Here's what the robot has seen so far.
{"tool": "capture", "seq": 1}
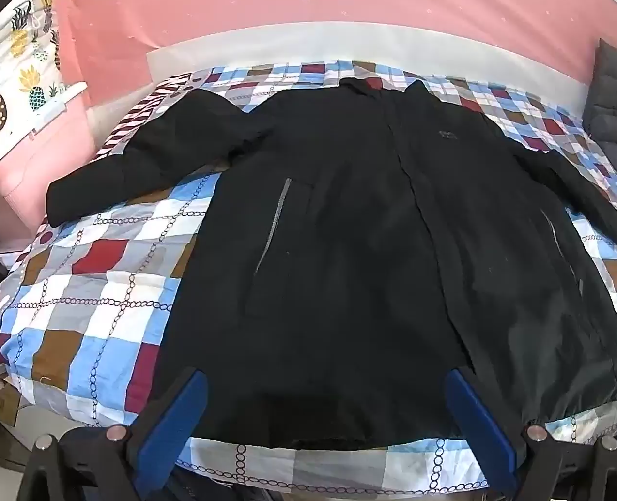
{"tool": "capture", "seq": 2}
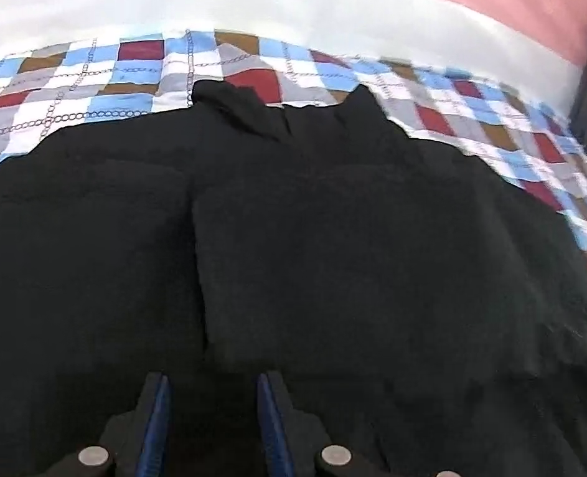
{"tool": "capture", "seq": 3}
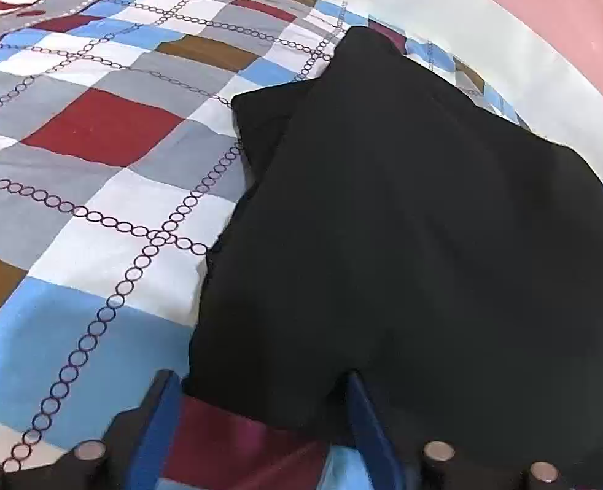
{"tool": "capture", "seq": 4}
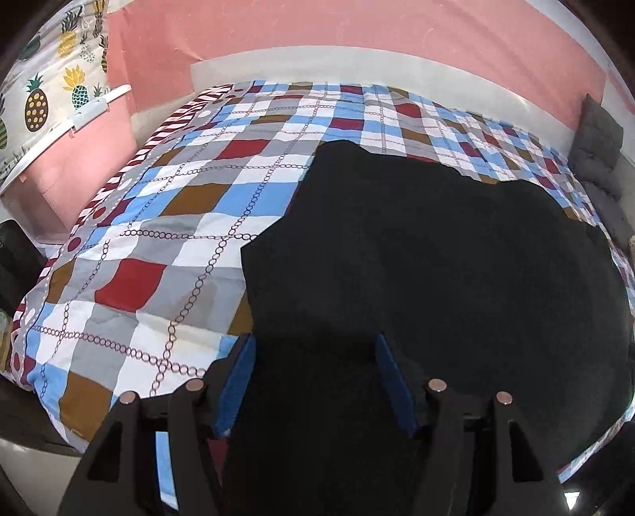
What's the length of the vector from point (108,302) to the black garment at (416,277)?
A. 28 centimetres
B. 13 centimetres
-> A.
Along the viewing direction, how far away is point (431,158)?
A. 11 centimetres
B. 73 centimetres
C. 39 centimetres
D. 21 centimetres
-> C.
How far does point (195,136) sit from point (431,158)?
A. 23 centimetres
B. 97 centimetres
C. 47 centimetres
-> C.
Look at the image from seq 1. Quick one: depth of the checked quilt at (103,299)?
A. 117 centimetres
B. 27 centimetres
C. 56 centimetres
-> B.
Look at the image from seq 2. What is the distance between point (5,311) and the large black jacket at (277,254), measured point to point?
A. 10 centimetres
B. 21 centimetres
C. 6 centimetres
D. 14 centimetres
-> D.
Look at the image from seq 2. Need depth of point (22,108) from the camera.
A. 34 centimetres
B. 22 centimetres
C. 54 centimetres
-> A.
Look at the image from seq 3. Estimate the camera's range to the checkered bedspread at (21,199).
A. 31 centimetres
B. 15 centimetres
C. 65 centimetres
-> B.
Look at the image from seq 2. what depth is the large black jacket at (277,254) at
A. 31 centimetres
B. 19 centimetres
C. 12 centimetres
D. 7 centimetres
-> B.
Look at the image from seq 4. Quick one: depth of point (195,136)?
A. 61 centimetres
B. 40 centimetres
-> B.
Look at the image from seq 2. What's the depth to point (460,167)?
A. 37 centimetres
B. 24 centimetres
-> A.
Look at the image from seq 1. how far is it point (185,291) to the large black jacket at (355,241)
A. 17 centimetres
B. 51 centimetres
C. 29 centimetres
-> A.
